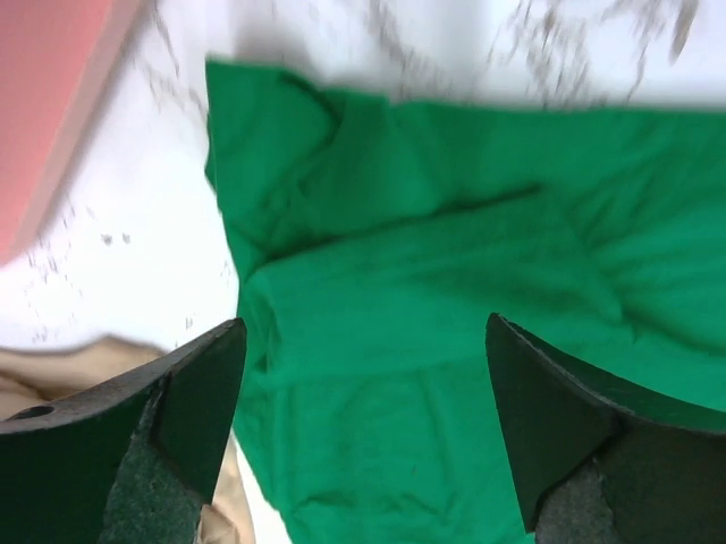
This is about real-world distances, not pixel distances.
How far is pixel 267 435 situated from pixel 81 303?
147mm

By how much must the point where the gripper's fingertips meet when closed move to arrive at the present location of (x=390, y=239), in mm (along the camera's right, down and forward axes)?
(11, -34, 50)

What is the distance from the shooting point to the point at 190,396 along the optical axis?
100mm

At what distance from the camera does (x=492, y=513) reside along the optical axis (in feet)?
0.935

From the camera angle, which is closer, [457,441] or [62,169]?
[62,169]

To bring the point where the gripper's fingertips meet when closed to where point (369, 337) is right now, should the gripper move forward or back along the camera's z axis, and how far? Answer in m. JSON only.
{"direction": "forward", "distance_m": 0.064}

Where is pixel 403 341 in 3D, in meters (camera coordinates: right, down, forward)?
(0.016, 0.033, 0.214)

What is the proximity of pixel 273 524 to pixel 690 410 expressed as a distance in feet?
1.106

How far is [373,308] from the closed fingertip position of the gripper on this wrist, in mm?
57

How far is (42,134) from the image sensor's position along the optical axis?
0.203 metres

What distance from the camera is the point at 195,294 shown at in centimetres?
26.1

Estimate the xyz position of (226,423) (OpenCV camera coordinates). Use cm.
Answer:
(-4.1, 4.2, 12.6)

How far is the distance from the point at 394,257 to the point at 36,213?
0.635 ft

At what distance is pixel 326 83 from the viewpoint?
0.650ft

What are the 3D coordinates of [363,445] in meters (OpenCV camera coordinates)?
(-0.004, 0.109, 0.281)

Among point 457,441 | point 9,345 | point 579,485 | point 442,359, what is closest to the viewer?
point 579,485

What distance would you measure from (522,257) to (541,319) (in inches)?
1.15

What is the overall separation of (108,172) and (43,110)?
0.045 m

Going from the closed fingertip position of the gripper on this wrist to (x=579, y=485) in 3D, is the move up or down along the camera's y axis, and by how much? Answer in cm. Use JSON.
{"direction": "down", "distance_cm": 2.1}

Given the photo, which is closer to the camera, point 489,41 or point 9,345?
point 489,41

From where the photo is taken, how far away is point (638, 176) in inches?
7.16

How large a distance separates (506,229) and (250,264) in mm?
125

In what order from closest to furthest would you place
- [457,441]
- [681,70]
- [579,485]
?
[579,485] → [681,70] → [457,441]

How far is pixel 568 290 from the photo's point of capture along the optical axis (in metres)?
0.198

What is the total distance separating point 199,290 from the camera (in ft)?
0.852

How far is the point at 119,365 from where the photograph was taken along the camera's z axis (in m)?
0.286

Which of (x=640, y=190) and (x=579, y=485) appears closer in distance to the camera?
(x=579, y=485)
